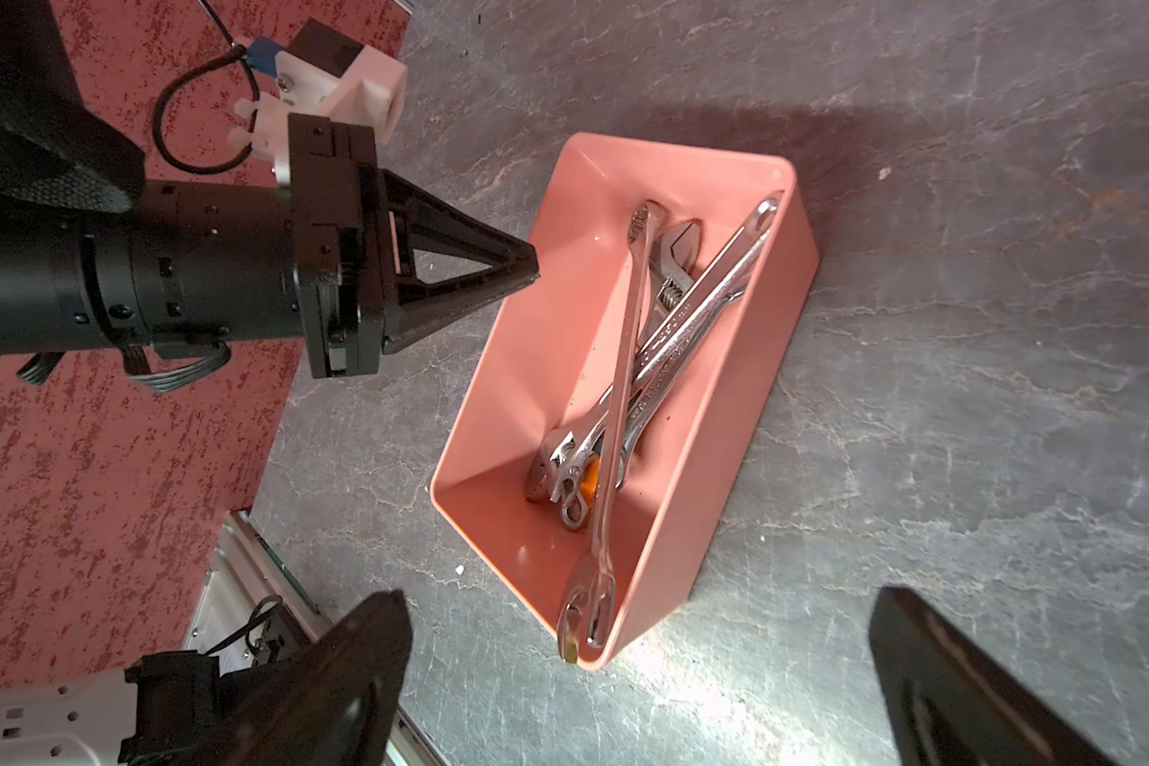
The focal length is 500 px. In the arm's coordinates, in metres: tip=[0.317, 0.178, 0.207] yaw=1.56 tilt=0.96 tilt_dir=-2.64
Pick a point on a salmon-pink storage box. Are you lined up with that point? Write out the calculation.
Salmon-pink storage box: at (549, 356)
Going straight down, the gripper lands at: (861, 564)
Gap right in the picture ≈ -0.180 m
Gap up in the picture ≈ 0.120 m
Picture right, in the arm's axes = (cos(yaw), sin(yaw)) = (cos(1.56), sin(1.56)) = (0.011, 1.000)
Picture up, in the arm's axes = (-sin(yaw), cos(yaw)) = (-1.000, 0.011)
Move = gap right * picture right + gap up * picture up = -0.180 * (0.011, 1.000) + 0.120 * (-1.000, 0.011) = (-0.122, -0.179) m
New position = tip + move = (0.317, 0.178) + (-0.122, -0.179) = (0.195, -0.001) m
Length of the move = sqrt((-0.122)^2 + (-0.179)^2) = 0.217 m
Lined up (within 0.02 m)? 0.217 >= 0.02, so no
